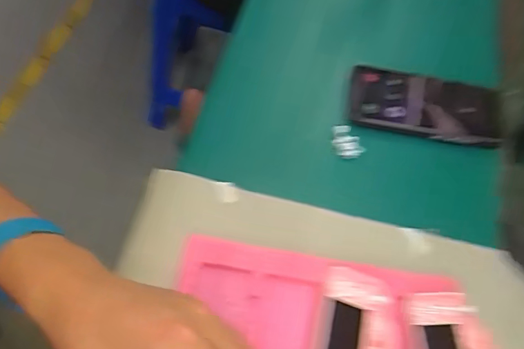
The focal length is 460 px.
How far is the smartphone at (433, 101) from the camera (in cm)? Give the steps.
Edges: (348, 94), (500, 121)
Actual span across the view ≈ 16.4 cm
Span in the image = √((500 − 348)² + (121 − 94)²) = 154 px
Depth = focal length × actual span ÷ span in the image = 460 × 16.4 ÷ 154 = 49.0 cm
